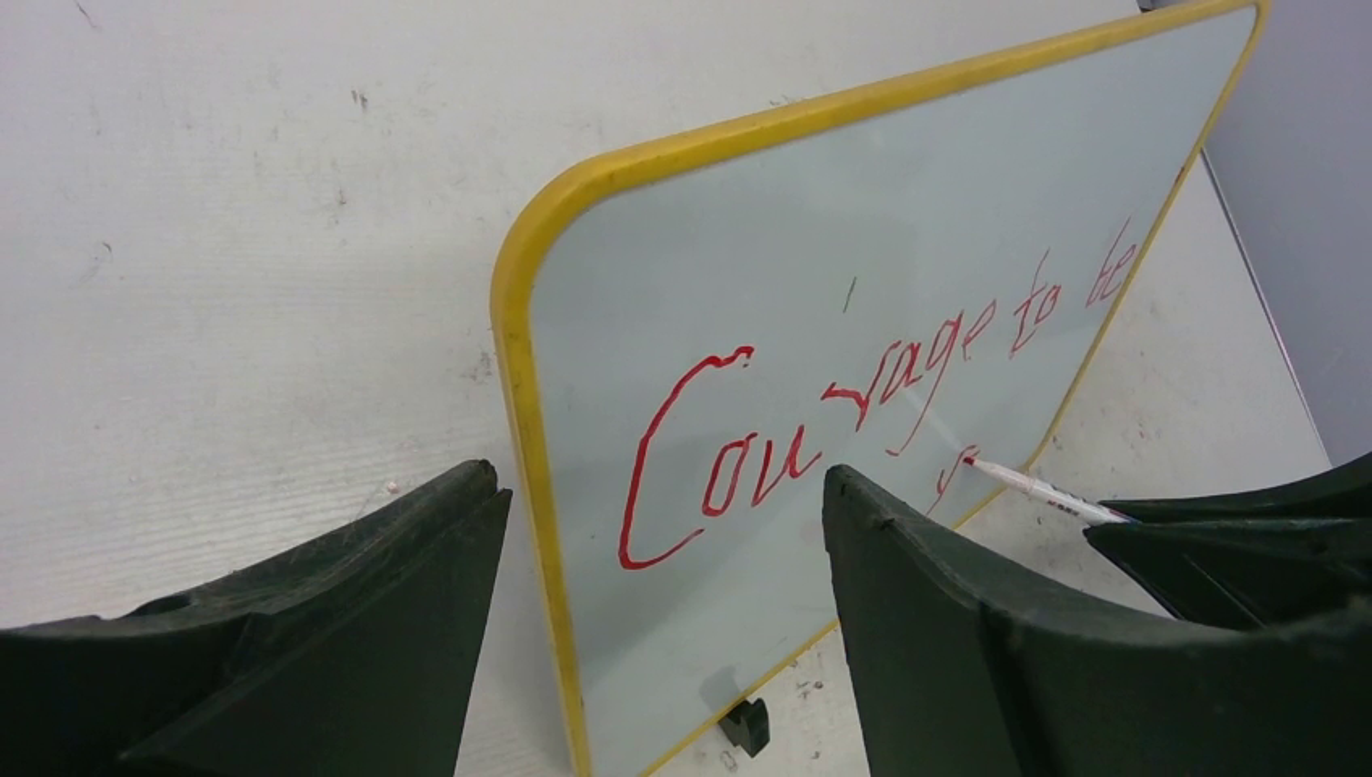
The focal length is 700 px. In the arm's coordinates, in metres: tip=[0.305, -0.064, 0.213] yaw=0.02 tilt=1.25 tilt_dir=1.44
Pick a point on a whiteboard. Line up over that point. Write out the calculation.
Whiteboard: at (808, 290)
Spot straight below the gripper: (605, 503)
Gap right in the picture ≈ 0.043 m
Gap up in the picture ≈ 0.056 m
Picture right, in the arm's axes = (cos(yaw), sin(yaw)) = (cos(0.02), sin(0.02)) = (1.000, 0.020)
Picture up, in the arm's axes = (-sin(yaw), cos(yaw)) = (-0.020, 1.000)
Move = gap right × picture right + gap up × picture up = 0.043 × (1.000, 0.020) + 0.056 × (-0.020, 1.000) = (0.042, 0.057) m
Goal = tip + move = (0.305, -0.064) + (0.042, 0.057) = (0.347, -0.007) m
Distance to move = √(0.042² + 0.057²) = 0.071 m
Lined up before moving (within 0.02 m)? 0.071 ≥ 0.02, so no
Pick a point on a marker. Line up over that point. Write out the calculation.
Marker: at (1045, 492)
Spot straight below the gripper: (605, 503)
Gap right in the picture ≈ 0.249 m
Gap up in the picture ≈ 0.038 m
Picture right, in the arm's axes = (cos(yaw), sin(yaw)) = (cos(0.02), sin(0.02)) = (1.000, 0.020)
Picture up, in the arm's axes = (-sin(yaw), cos(yaw)) = (-0.020, 1.000)
Move = gap right × picture right + gap up × picture up = 0.249 × (1.000, 0.020) + 0.038 × (-0.020, 1.000) = (0.248, 0.043) m
Goal = tip + move = (0.305, -0.064) + (0.248, 0.043) = (0.553, -0.021) m
Distance to move = √(0.248² + 0.043²) = 0.252 m
Lined up before moving (within 0.02 m)? 0.252 ≥ 0.02, so no
